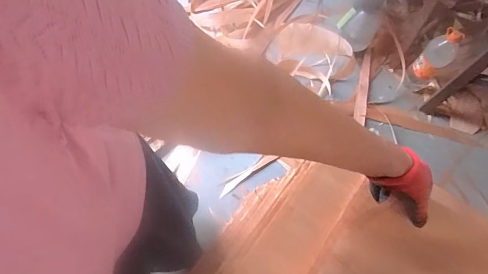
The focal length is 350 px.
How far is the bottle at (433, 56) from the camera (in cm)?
136.0
